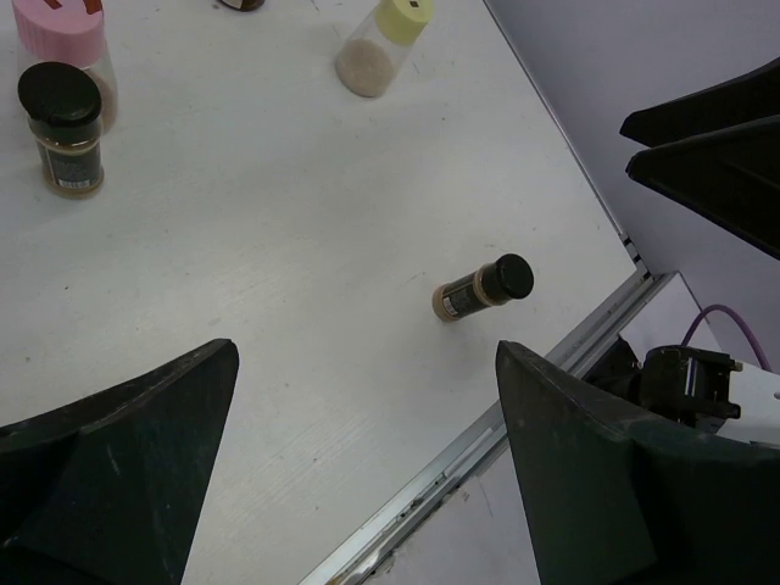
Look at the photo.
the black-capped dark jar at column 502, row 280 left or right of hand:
right
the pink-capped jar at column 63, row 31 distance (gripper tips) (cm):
28.6
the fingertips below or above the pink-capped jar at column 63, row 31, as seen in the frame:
below
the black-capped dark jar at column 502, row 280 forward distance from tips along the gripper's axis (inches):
7.3
